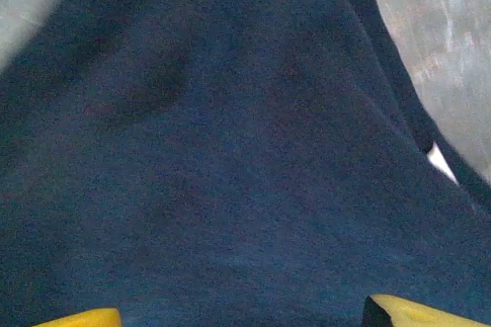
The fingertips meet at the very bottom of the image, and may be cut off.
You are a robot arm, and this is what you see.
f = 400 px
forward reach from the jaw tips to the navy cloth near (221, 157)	5 cm
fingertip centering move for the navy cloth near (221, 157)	left: 1 cm / up: 2 cm
